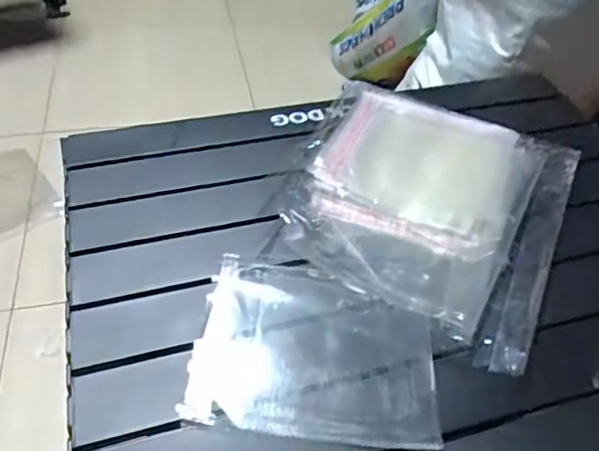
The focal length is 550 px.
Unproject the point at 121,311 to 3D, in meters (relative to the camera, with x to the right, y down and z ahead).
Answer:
(-0.143, 0.069, 0.442)

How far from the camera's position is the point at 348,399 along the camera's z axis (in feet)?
1.300

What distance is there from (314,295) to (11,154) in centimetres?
100.8

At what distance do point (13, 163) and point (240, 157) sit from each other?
0.842 metres

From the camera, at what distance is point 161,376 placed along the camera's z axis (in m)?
0.406

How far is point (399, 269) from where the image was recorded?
47.4 cm

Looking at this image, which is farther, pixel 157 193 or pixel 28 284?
pixel 28 284

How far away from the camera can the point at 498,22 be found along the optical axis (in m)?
0.764

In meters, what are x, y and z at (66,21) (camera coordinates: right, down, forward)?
(-0.728, -0.637, 1.720)

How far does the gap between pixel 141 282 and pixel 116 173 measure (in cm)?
14.2

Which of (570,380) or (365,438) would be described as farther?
(570,380)

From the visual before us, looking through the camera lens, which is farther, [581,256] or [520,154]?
[520,154]

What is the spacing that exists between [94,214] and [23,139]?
33.64 inches

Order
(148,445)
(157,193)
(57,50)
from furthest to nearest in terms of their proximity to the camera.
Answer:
(57,50), (157,193), (148,445)

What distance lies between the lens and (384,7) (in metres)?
1.203

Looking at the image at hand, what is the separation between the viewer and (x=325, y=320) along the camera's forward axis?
17.33 inches

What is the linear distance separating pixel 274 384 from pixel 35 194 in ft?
3.324

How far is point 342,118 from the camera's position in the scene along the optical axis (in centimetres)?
61.9

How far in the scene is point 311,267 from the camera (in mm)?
478

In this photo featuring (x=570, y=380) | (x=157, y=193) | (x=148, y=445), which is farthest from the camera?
(x=157, y=193)

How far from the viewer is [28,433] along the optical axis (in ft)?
2.747

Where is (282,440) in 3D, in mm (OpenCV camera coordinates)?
(-12, 145, 373)

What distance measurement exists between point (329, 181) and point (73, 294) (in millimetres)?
250
